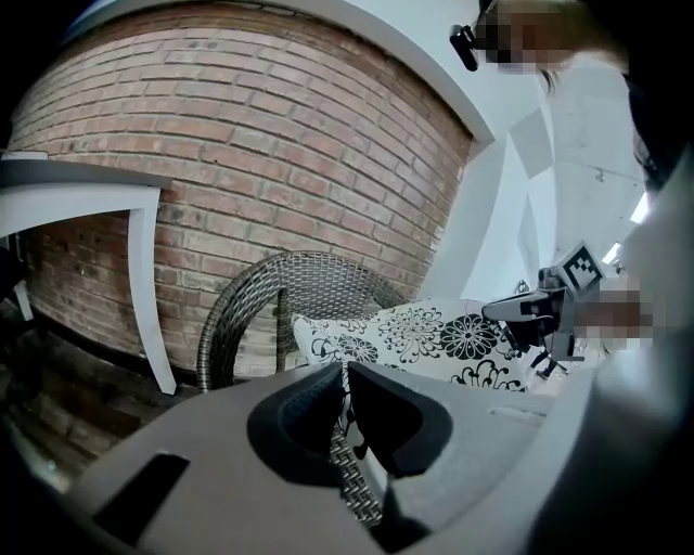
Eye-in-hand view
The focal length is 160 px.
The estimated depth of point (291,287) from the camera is 361 millimeters.
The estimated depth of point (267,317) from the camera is 507 millimeters.
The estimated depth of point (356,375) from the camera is 93 millimeters.
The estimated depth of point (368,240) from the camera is 550 millimeters.
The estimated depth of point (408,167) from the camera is 501 millimeters.
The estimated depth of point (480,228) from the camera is 531 millimeters.
